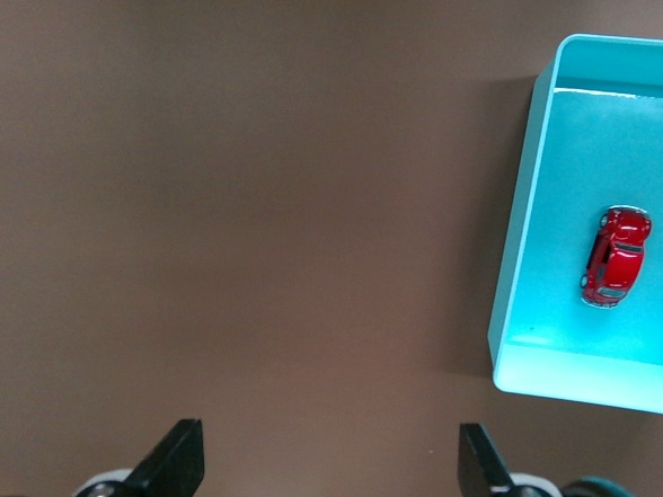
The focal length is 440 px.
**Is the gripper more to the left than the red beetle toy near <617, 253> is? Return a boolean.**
True

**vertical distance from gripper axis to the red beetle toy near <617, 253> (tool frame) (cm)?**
Seen from the wrist camera, the red beetle toy near <617, 253> sits off the gripper axis vertically, at 4.7 centimetres up.

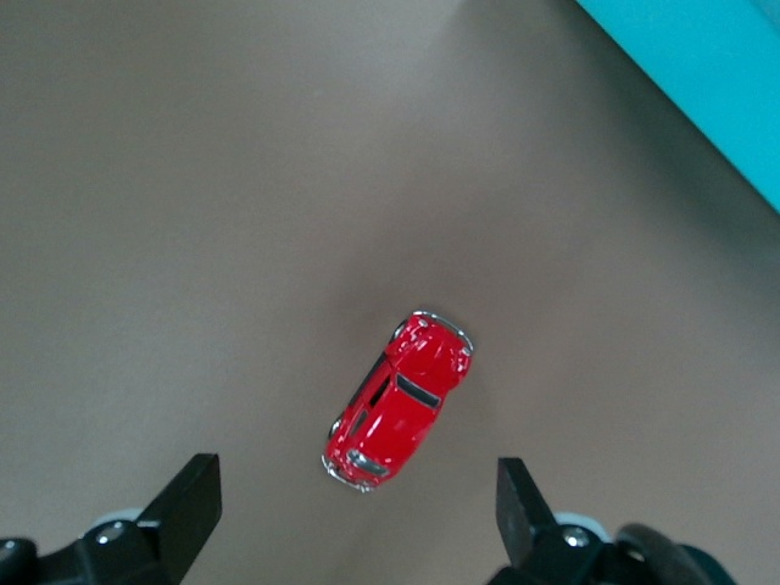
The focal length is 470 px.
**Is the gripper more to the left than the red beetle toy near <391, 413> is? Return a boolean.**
True

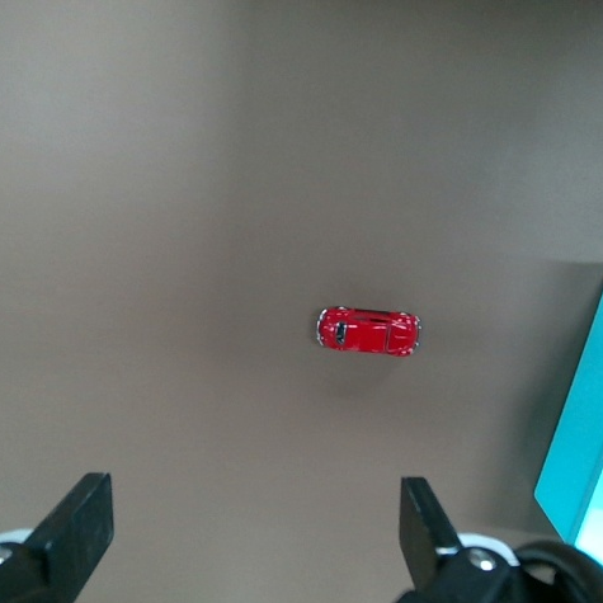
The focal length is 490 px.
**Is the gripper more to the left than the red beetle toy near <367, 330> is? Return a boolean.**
True

